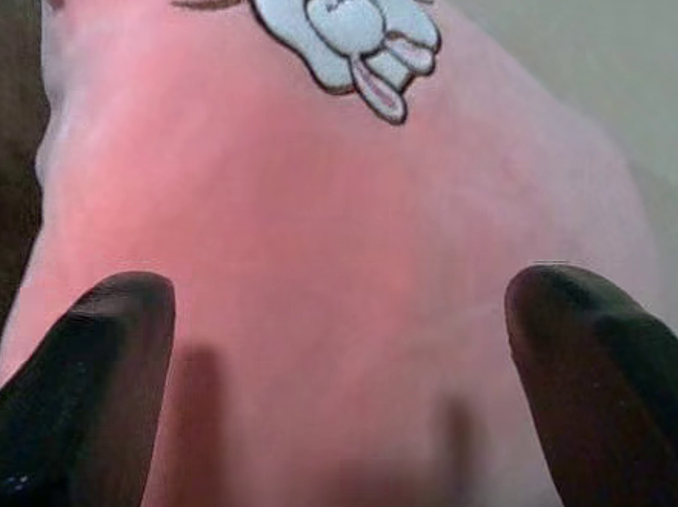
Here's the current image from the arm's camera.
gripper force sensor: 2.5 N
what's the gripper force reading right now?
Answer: The gripper force sensor reads 2.5 N.
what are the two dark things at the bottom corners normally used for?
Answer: gripping and picking up objects
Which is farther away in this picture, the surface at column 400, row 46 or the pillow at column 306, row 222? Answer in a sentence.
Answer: I think the surface at column 400, row 46.
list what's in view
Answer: pink pillow, white cartoon design, two dark gripper fingers, pale surface
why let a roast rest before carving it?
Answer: Resting lets the juices settle back into the meat so less runs out when you cut it.
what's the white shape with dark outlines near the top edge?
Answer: It looks like a cartoon bunny design, with long ears that are pink inside.
